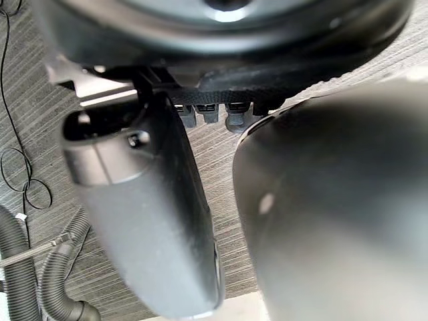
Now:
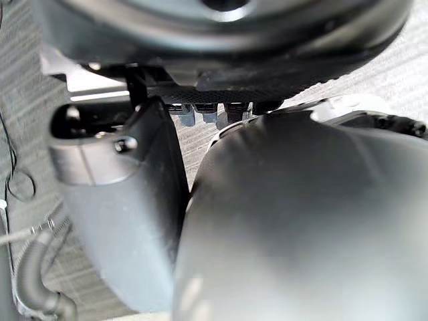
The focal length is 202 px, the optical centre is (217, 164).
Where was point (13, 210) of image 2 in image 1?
[32, 219]
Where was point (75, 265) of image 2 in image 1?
[95, 270]
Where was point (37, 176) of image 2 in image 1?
[52, 184]
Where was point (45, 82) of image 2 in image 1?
[55, 92]
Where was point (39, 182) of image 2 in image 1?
[55, 191]
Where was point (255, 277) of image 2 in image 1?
out of view
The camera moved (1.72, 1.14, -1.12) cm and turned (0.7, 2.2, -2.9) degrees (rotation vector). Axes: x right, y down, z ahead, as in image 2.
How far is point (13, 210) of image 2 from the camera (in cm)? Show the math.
Same point in image 1: (32, 219)
Lens distortion: small
With the camera's turn undone = (32, 219) rotated by (-0.7, -2.2, 2.9) degrees = (14, 214)
Parallax in y = 214 - 210 = 4 px, too small to triangulate
Depth by eye ~ 80.1 cm
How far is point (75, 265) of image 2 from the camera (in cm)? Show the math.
Same point in image 1: (95, 270)
Lens distortion: small
With the camera's turn undone = (95, 270) rotated by (-0.7, -2.2, 2.9) degrees = (78, 269)
Parallax in y = 269 - 265 = 4 px, too small to triangulate
Depth by eye ~ 78.2 cm
